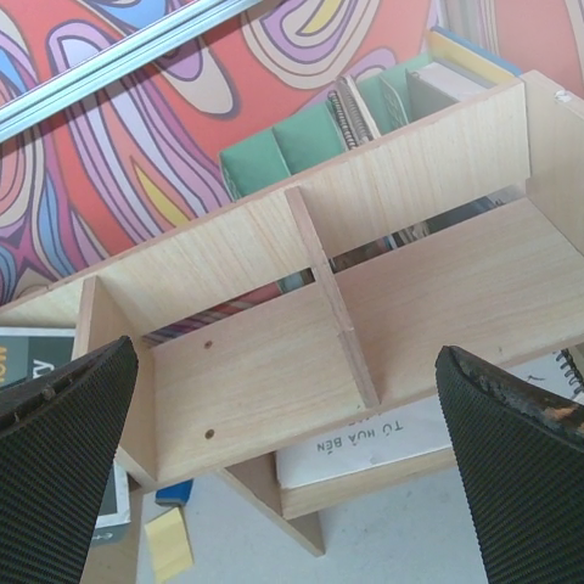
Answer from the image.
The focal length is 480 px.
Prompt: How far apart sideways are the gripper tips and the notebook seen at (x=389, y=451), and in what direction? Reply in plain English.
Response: Should be 0.091 m right.

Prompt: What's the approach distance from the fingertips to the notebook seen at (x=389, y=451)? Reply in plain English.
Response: 0.091 m.

